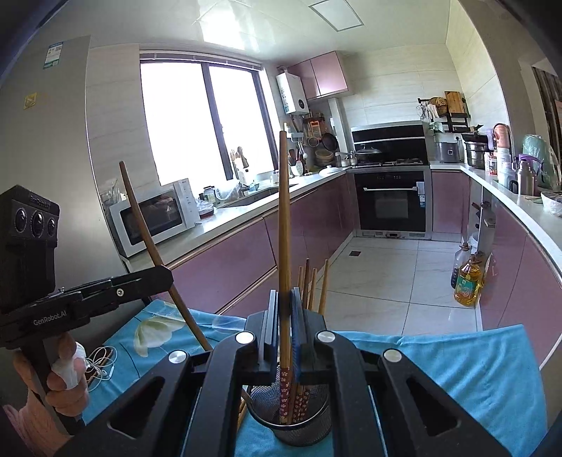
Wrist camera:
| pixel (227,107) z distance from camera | 1.743 m |
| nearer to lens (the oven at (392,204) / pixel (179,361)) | Pixel (179,361) |
